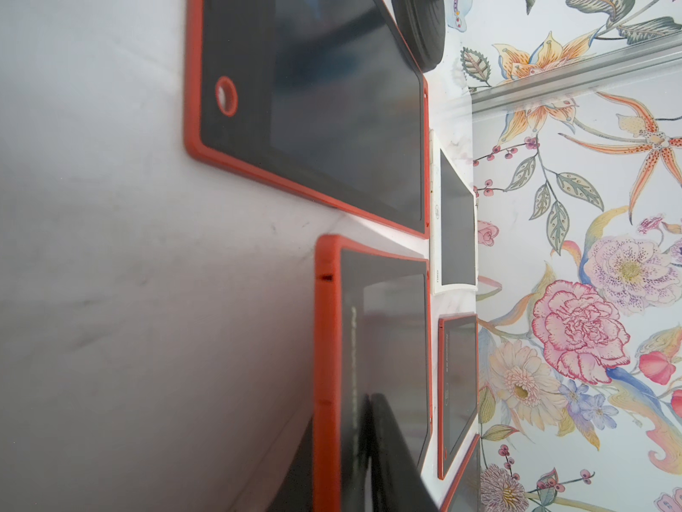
The point at x=492, y=31 is how far from the camera (cm)? approximately 42.9 cm
The point at x=489, y=348 is how far from the camera (cm)? approximately 54.4 cm
The point at x=608, y=290 is how far from the camera (cm)? approximately 45.3 cm
The point at x=174, y=460 is how far from the camera (cm)? approximately 7.7 cm
The point at x=73, y=68 is how far from the camera (cm)? approximately 6.1 cm
The point at x=497, y=100 is how far from the camera (cm)? approximately 55.1 cm
How far would I have to move to get from the point at x=489, y=348 to the point at x=492, y=31 in a straight line (cm)? approximately 51.0 cm
